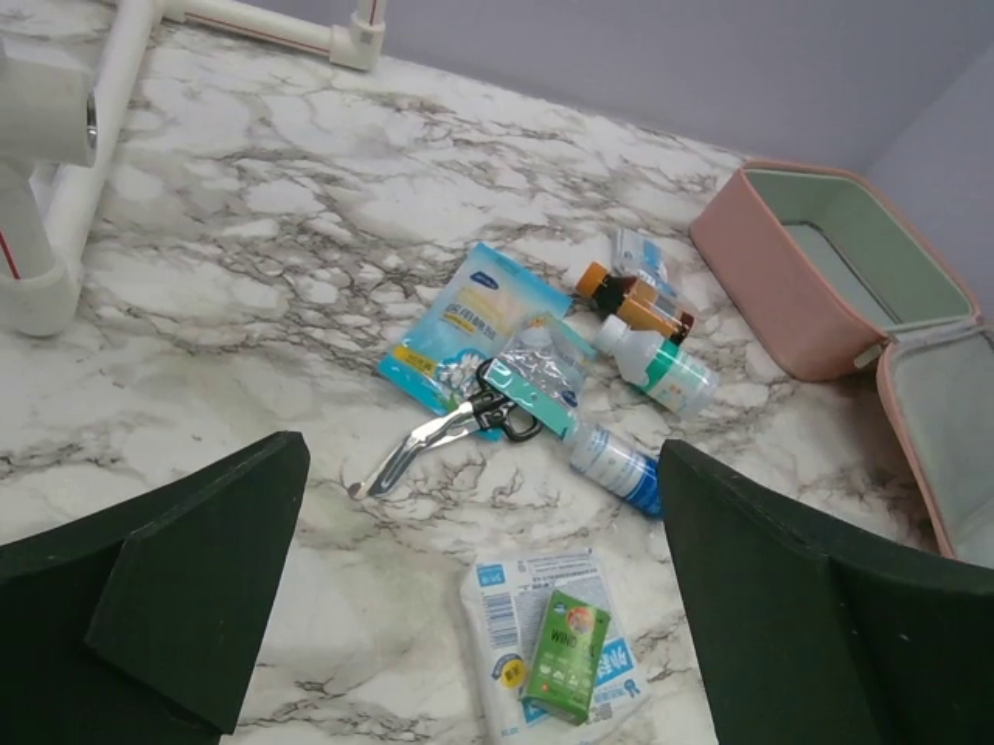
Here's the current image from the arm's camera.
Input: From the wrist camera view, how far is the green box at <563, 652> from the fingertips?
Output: approximately 8.4 in
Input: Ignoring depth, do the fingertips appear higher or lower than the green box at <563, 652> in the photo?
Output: higher
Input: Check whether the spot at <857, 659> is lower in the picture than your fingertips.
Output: yes
